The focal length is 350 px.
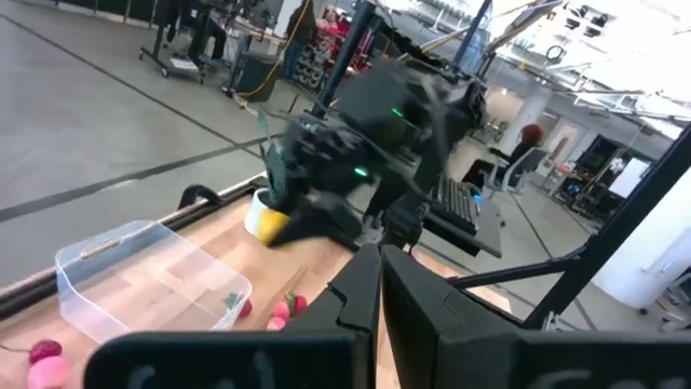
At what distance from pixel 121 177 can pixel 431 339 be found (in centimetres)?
240.3

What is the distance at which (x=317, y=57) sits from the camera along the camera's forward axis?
479.9 centimetres

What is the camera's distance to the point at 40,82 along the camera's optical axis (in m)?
2.576

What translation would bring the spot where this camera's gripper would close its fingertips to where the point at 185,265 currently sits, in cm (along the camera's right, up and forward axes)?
(-25.5, -8.0, 41.3)

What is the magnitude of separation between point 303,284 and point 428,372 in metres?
0.634

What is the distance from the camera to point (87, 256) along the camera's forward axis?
1.416ft

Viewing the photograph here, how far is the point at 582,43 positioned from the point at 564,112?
0.818 meters

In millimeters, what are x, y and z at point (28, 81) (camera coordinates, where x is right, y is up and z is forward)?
(-2333, 856, 2524)

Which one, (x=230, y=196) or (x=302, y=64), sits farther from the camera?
(x=302, y=64)

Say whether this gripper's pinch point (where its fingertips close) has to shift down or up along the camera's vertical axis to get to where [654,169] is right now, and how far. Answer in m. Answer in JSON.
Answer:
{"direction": "up", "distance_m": 0.076}

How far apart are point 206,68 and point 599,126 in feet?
17.097

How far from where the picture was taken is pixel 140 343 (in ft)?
0.114

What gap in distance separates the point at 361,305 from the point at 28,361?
1.446 ft

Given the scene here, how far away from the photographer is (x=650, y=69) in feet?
13.147

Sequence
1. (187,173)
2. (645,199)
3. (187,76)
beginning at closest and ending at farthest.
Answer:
1. (645,199)
2. (187,173)
3. (187,76)

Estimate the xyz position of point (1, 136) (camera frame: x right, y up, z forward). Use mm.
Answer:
(-1893, 340, 1891)

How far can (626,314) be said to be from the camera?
3677 millimetres

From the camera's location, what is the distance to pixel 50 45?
10.612 ft

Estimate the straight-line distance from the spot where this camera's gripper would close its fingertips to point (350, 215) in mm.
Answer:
260

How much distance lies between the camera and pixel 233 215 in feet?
2.537

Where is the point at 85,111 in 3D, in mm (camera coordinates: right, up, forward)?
(-1902, 631, 2504)

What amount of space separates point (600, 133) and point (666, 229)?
1.474 meters

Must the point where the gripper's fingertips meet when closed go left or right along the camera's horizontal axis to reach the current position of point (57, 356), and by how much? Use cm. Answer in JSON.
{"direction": "left", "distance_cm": 30.7}

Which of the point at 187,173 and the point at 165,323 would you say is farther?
the point at 187,173

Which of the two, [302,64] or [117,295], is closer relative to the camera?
[117,295]

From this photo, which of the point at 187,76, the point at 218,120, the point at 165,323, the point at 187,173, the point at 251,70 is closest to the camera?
the point at 165,323

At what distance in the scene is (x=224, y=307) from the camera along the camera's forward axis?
1.601 feet
